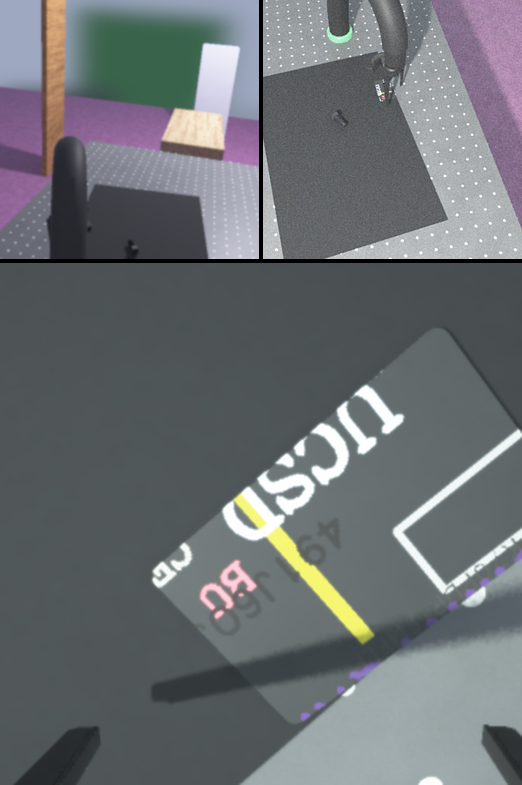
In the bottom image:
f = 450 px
**Question:** distance gripper fingertips→the card?
[1] 5.0 cm
[2] 3.6 cm
**Answer:** 1

